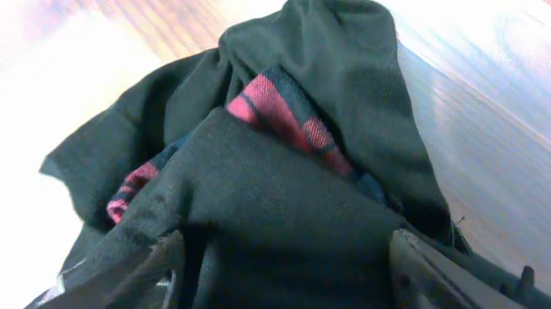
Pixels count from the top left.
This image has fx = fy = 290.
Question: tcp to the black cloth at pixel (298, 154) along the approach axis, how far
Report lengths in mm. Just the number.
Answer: 15

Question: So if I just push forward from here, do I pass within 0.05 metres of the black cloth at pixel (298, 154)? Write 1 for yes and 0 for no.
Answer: 1

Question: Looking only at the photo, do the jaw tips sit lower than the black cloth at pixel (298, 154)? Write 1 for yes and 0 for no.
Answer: 1

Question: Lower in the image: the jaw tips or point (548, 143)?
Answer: the jaw tips

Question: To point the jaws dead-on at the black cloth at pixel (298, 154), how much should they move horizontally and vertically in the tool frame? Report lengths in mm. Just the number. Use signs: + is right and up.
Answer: (4, 28)

